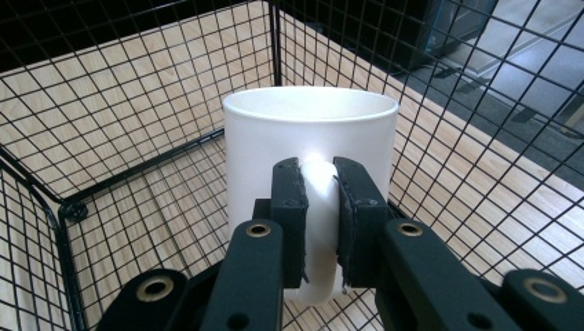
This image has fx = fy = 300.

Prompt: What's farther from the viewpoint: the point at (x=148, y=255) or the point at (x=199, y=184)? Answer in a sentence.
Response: I'd go with the point at (x=199, y=184).

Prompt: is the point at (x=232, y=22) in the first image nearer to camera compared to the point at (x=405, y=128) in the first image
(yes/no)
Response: no

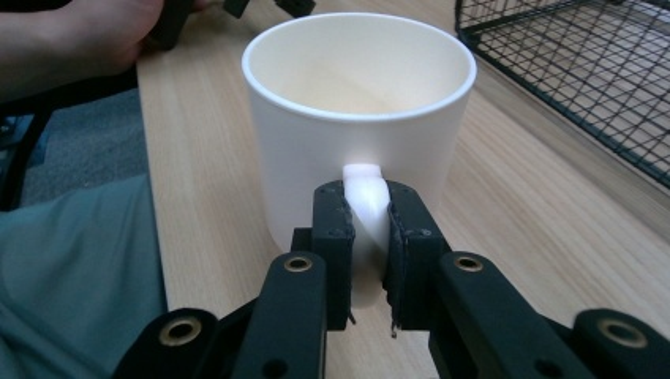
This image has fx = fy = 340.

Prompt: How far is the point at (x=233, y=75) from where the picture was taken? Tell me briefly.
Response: Looks like 11.4 inches.

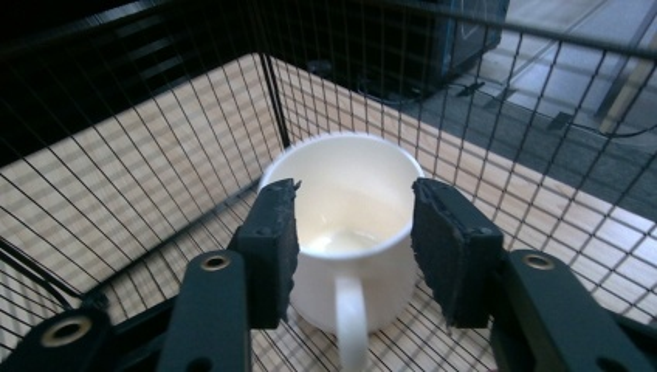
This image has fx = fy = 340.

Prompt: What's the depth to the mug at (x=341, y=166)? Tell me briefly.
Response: Maybe 8.0 inches.

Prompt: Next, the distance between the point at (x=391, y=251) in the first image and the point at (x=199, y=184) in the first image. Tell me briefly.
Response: About 7.8 inches apart.

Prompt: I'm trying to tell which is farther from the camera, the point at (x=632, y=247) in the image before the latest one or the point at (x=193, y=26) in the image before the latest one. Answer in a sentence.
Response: The point at (x=193, y=26) in the image before the latest one is further away.

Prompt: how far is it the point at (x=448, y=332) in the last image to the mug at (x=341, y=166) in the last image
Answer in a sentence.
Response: It's about 4.6 inches.

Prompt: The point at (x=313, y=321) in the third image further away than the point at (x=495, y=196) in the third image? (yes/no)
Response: no

